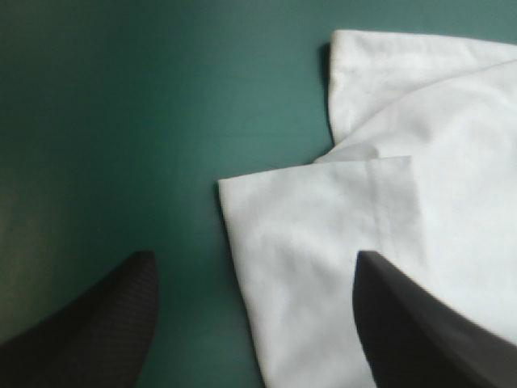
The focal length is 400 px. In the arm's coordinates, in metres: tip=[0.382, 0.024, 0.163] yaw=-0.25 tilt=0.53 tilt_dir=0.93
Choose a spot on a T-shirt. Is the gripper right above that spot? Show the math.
T-shirt: at (323, 242)
Going straight down, the gripper lands at: (222, 258)
Error right in the image ≈ 0.050 m
Error up in the image ≈ 0.007 m
Image right, in the arm's axes = (cos(yaw), sin(yaw)) = (cos(-0.25), sin(-0.25)) = (0.969, -0.247)
Image up, in the arm's axes = (-sin(yaw), cos(yaw)) = (0.247, 0.969)
Move = error right * image right + error up * image up = 0.050 * (0.969, -0.247) + 0.007 * (0.247, 0.969) = (0.050, -0.006) m
Goal = tip + move = (0.382, 0.024) + (0.050, -0.006) = (0.432, 0.018) m
Length of the move = sqrt(0.050^2 + (-0.006)^2) = 0.050 m
Lined up (within 0.02 m)? 0.050 >= 0.02, so no
